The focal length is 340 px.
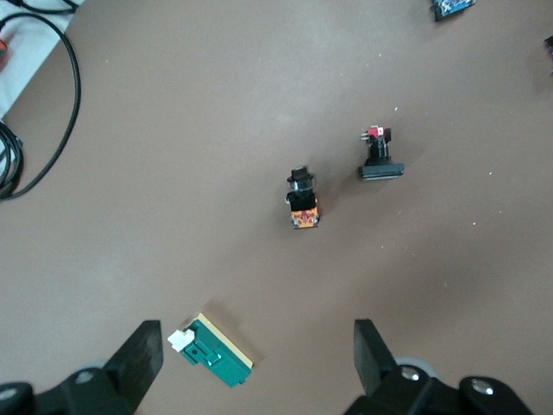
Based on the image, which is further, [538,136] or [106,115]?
[106,115]

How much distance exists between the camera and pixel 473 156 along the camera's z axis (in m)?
0.414

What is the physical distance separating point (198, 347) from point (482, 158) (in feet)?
1.513

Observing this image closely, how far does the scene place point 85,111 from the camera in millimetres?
455

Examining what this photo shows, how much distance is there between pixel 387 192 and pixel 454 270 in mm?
147

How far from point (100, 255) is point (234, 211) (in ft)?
0.749

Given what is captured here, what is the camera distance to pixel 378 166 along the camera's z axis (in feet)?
1.325

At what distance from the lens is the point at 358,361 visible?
142 millimetres

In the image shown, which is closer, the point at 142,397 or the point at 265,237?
the point at 142,397

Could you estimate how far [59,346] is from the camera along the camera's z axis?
0.572m

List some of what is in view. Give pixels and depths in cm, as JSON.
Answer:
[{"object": "load switch", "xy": [212, 350], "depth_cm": 48.7}]

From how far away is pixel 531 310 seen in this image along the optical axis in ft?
1.510

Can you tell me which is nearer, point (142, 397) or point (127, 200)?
point (142, 397)

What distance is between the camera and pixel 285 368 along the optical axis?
532 mm

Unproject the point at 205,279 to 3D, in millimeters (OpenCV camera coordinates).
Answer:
(-111, 107, 504)

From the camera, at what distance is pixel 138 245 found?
0.502m

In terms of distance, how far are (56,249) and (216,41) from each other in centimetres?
39.8

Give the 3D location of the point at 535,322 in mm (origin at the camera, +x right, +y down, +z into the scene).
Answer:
(359, 158, 464)
